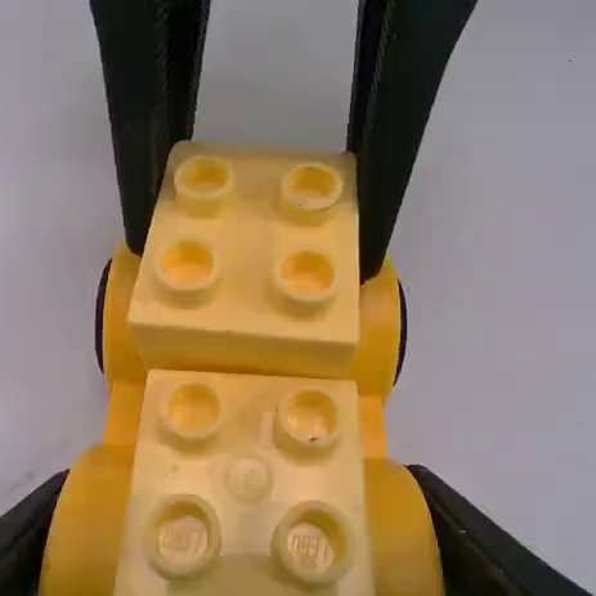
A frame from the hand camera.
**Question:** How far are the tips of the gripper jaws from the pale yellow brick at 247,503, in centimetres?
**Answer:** 3.0

